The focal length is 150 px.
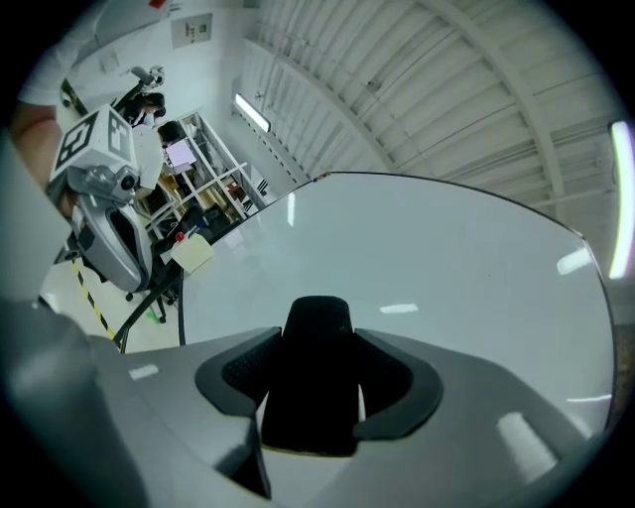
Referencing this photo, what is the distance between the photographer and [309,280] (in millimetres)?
284

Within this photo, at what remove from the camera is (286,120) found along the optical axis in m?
2.20

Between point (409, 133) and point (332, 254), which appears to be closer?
point (332, 254)

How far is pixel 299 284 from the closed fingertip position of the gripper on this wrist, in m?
0.18

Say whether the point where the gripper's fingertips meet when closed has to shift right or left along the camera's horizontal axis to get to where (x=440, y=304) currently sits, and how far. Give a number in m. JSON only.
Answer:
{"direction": "right", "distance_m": 0.186}

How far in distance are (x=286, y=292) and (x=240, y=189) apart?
9.991ft

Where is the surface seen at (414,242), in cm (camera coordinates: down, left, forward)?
(-2.3, -19.8, 28.0)

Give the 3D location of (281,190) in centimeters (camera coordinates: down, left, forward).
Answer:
(-150.1, 89.4, 336.3)

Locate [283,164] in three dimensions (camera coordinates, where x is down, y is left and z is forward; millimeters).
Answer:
(-1997, 790, 3000)

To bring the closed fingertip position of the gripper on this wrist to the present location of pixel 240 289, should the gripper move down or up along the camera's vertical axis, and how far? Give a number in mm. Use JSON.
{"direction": "down", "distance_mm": 28}

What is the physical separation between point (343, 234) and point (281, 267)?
16.7 cm

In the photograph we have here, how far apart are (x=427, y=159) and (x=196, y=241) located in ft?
6.83

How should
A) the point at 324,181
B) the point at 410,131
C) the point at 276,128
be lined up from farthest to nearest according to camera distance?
the point at 276,128 → the point at 410,131 → the point at 324,181

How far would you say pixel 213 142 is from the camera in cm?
240.6

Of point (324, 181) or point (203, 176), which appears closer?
point (324, 181)

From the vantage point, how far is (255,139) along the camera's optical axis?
9.650 feet

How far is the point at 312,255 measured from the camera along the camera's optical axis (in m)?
0.33

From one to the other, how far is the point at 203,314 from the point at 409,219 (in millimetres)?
548

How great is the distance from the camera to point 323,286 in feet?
0.87

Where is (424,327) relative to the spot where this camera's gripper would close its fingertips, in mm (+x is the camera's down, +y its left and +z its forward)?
(47, -150, 60)

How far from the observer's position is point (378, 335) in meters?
0.09

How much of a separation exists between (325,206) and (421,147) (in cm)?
164.6

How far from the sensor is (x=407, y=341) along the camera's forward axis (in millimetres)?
74

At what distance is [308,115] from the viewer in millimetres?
1866

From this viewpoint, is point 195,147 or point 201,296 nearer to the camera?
point 201,296

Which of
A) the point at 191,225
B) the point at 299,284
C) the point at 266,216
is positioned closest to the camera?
the point at 299,284

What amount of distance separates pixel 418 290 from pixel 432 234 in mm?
154
